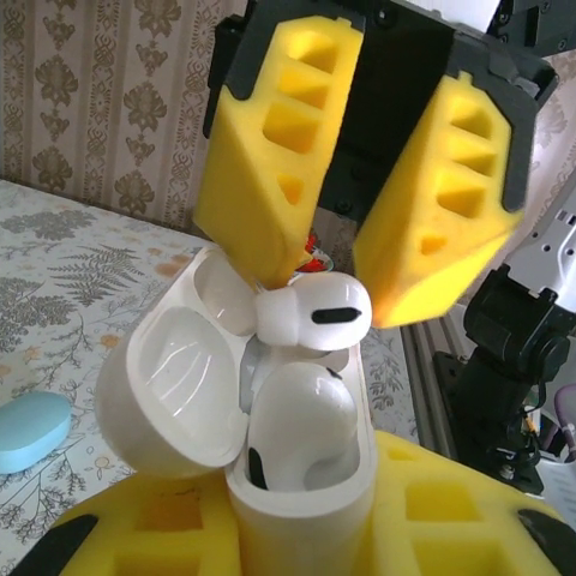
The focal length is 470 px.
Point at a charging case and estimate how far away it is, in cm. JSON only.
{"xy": [172, 395], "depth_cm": 6.1}
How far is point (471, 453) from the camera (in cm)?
41.5
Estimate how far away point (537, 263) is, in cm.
39.9
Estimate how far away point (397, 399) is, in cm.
47.4
